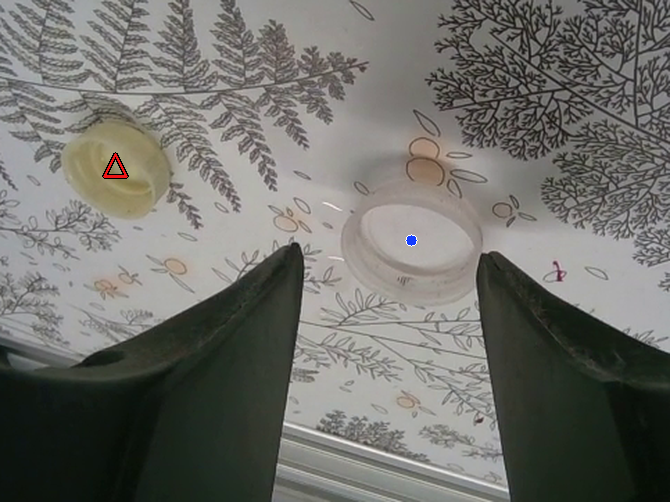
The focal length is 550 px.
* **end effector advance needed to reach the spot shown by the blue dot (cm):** 1.6
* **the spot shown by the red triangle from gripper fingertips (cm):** 9.5
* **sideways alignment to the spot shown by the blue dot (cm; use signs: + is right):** 0.7
